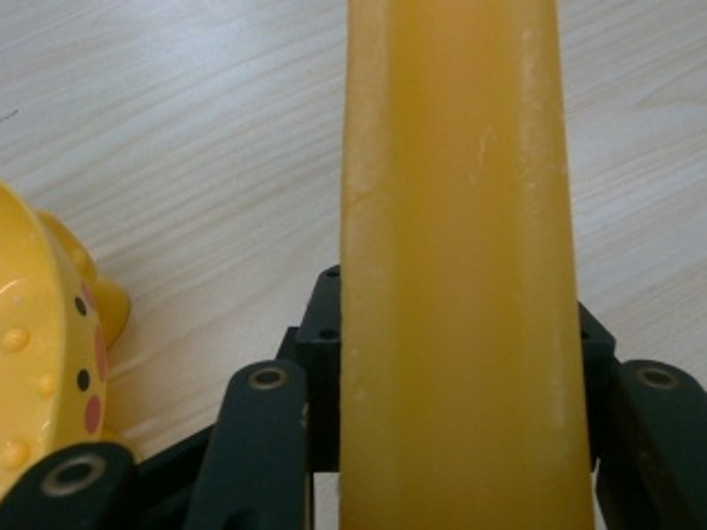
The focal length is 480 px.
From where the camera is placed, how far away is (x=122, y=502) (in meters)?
0.06

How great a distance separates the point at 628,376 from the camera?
70 millimetres

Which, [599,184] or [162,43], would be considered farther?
[162,43]

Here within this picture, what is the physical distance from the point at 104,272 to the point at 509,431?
0.18 metres

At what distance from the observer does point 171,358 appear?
0.592 ft

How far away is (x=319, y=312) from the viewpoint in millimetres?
96

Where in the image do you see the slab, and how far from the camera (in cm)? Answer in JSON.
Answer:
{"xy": [456, 221], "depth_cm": 6.7}

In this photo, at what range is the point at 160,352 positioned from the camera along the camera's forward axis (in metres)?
0.18

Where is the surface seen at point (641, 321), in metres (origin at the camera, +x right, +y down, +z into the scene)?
(0.105, 0.020, 0.165)

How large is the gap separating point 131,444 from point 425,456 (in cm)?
14.1

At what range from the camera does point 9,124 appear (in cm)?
23.1

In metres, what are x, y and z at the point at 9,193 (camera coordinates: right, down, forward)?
(-0.100, -0.021, 0.149)

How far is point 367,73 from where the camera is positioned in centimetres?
7.4

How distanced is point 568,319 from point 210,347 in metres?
0.14

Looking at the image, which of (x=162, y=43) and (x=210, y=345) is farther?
(x=162, y=43)

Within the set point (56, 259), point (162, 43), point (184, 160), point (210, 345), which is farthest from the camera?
point (162, 43)

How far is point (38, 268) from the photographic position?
0.549 feet

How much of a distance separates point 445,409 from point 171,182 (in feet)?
0.59
